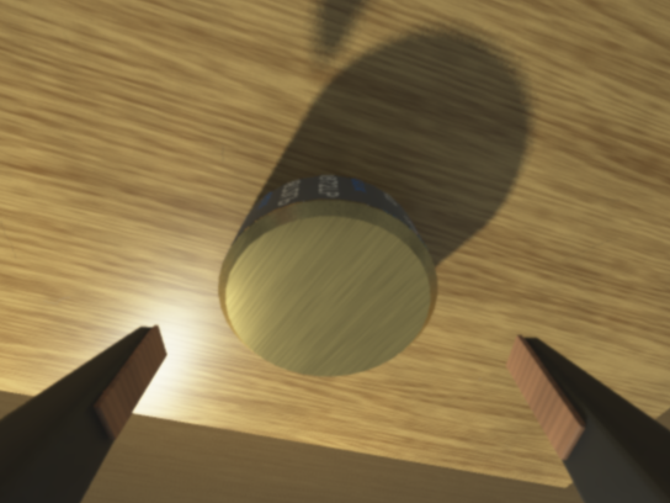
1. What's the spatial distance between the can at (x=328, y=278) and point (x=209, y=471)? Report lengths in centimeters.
212.7 cm
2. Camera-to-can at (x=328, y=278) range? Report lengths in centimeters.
11.5 cm
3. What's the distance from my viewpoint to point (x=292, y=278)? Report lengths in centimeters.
11.4 cm
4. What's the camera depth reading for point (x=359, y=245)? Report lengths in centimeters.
10.8 cm
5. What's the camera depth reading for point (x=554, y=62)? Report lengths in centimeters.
11.3 cm
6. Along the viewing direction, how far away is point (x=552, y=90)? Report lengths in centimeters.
11.8 cm
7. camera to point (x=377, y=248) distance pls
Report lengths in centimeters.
10.9 cm
